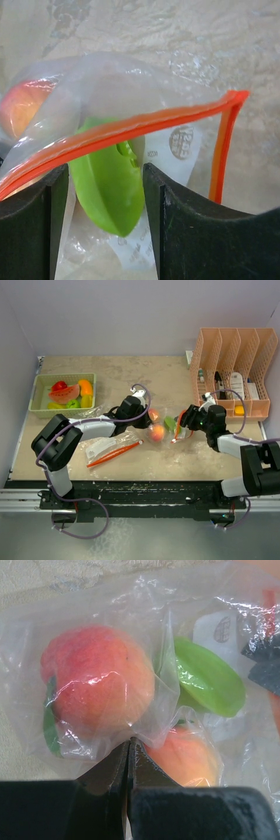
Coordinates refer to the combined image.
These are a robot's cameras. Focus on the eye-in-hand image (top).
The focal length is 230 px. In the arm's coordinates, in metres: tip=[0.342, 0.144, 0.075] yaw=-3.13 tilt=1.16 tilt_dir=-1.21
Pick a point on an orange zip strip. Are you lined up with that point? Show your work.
Orange zip strip: at (121, 133)
Spot straight below the gripper: (134, 168)
Error right in the picture ≈ 0.009 m (as if seen from straight overhead; perspective puts the point's pixel left of the landing spot)
Error up in the picture ≈ 0.022 m
Picture right, in the arm's axes = (cos(yaw), sin(yaw)) = (cos(-3.13), sin(-3.13)) = (-1.000, -0.012)
Picture up, in the arm's axes = (-sin(yaw), cos(yaw)) = (0.012, -1.000)
Move = error right × picture right + error up × picture up = 0.009 × (-1.000, -0.012) + 0.022 × (0.012, -1.000) = (-0.009, -0.022) m
New position = tip + move = (0.342, 0.144) + (-0.009, -0.022) = (0.333, 0.122) m
Distance to move = √((-0.009)² + (-0.022)²) = 0.024 m
Lined up (within 0.02 m)? 0.024 ≥ 0.02, so no
